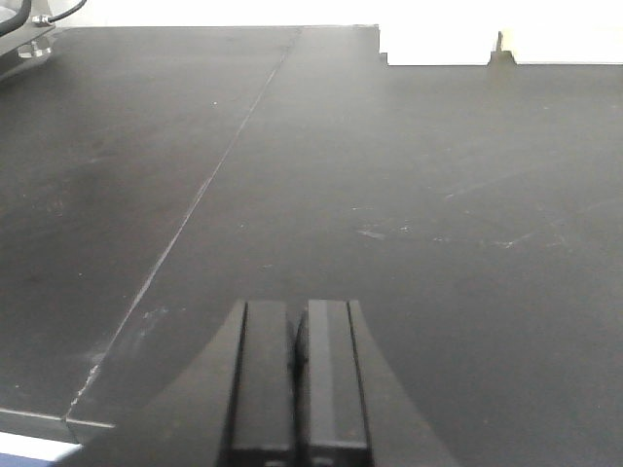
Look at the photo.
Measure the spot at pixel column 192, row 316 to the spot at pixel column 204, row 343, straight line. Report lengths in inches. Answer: 0.9 in
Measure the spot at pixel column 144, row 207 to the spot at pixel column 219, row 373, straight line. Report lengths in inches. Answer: 13.4 in
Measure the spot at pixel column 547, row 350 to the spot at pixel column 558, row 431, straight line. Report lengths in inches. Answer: 1.9 in
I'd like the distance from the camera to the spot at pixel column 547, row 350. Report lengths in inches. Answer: 10.2 in
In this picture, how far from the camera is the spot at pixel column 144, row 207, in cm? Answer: 40.1 cm
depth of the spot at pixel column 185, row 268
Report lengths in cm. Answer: 33.6 cm
